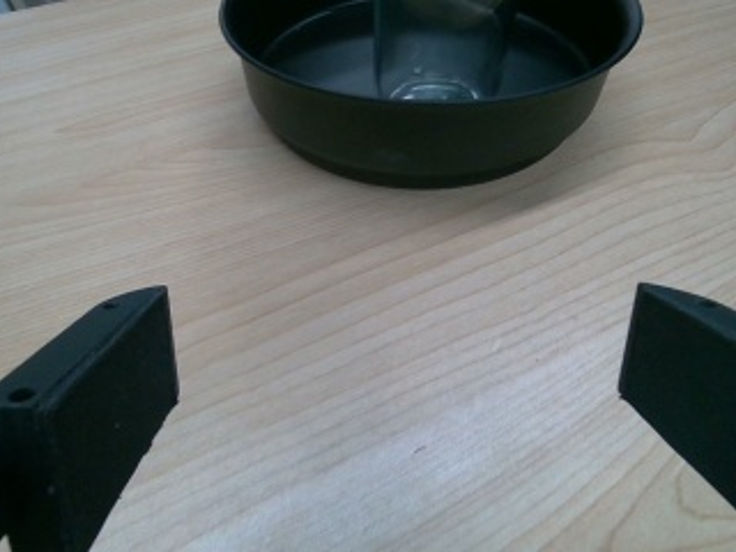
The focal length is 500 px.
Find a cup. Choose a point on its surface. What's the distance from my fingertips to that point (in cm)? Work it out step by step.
Where the fingertips would meet: at (385, 309), depth ≈ 11.4 cm
Cup: at (442, 37), depth ≈ 20.0 cm
Ahead = object depth - fingertip depth = 20.0 - 11.4 = 8.6 cm
Right of the fingertips ≈ 3.0 cm
Down from the fingertips ≈ -10.3 cm
Straight-line distance = √(ahead² + right² + down²) = √(8.6² + 3.0² + (-10.3)²) = 13.7 cm
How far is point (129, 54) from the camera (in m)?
0.32
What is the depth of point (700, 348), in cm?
7.8
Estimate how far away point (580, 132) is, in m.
0.26
